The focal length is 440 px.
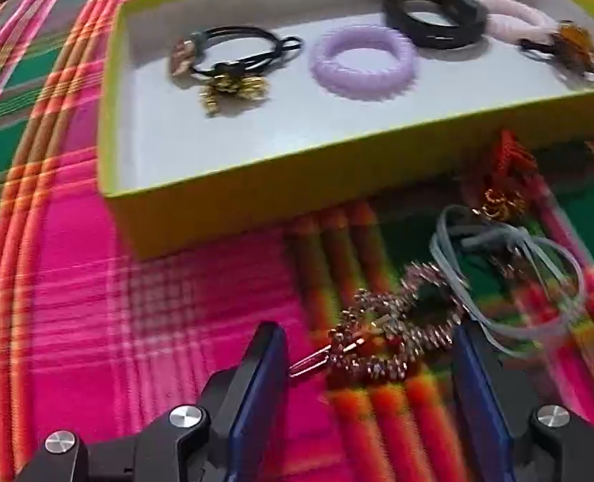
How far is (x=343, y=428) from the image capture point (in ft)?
0.376

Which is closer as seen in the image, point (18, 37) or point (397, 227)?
point (397, 227)

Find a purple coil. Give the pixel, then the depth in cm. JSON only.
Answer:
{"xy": [364, 62], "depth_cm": 20.2}

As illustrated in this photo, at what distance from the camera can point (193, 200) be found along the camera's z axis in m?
0.129

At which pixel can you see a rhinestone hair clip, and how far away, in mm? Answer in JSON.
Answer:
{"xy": [393, 337], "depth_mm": 126}

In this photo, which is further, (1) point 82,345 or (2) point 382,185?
(2) point 382,185

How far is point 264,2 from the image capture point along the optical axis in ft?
0.731

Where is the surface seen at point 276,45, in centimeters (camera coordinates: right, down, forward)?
(-1.3, -9.7, 20.5)

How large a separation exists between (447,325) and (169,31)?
0.206m

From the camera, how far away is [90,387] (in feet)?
0.407

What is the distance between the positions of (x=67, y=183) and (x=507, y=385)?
17.8cm

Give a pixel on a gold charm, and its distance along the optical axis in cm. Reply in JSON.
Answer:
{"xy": [231, 88], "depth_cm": 18.2}

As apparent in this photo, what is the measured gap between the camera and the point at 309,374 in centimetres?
12.4

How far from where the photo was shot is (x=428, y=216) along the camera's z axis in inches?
5.99

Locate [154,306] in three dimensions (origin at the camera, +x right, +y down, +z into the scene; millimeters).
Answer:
(-47, 22, 139)

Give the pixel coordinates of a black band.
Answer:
[432,16]

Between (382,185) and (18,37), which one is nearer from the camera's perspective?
(382,185)

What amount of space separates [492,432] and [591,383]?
0.221 ft

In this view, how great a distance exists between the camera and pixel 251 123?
0.181 meters

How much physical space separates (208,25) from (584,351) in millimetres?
238

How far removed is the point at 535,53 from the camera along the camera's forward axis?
208 mm

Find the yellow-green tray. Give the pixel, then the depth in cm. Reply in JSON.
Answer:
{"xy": [307, 176], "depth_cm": 13.6}
